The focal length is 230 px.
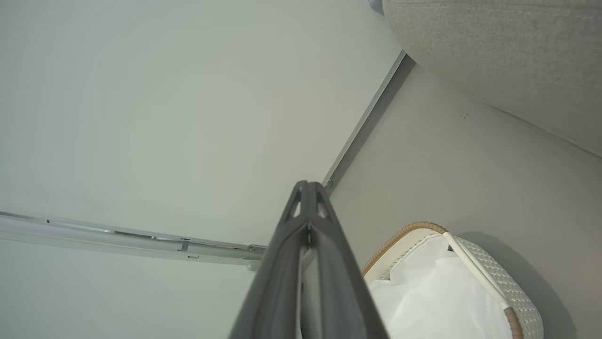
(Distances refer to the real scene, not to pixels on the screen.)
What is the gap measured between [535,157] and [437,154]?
0.188m

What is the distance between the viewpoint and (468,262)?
0.944 ft

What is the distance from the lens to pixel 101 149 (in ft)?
2.082

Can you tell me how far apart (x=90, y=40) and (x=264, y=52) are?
1.290 ft

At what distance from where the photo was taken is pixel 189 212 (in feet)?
2.730

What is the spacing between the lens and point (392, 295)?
0.478 metres

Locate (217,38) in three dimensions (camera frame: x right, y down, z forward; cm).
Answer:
(-20.2, -31.7, 55.7)

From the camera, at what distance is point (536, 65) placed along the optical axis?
17.3cm

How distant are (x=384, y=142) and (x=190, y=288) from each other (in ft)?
2.532

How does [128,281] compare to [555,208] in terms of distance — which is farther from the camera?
[128,281]

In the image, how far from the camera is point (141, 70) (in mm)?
557

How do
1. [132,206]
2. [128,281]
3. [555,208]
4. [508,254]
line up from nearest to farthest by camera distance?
[555,208]
[508,254]
[128,281]
[132,206]

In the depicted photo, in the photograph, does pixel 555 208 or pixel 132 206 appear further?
pixel 132 206

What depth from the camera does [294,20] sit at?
0.565 metres

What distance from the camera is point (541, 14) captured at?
0.150 metres

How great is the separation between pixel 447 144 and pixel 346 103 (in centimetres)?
30.3

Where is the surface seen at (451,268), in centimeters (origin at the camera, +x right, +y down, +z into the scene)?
(27.6, 18.3, 41.6)

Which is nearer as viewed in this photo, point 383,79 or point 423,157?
point 423,157

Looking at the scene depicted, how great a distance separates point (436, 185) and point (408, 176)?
8.9 centimetres

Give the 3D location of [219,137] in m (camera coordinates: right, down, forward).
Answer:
(-0.245, -0.093, 0.698)

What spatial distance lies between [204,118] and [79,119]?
0.313 meters

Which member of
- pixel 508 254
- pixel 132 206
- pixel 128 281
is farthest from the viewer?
pixel 132 206

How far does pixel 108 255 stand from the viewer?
2.248 feet
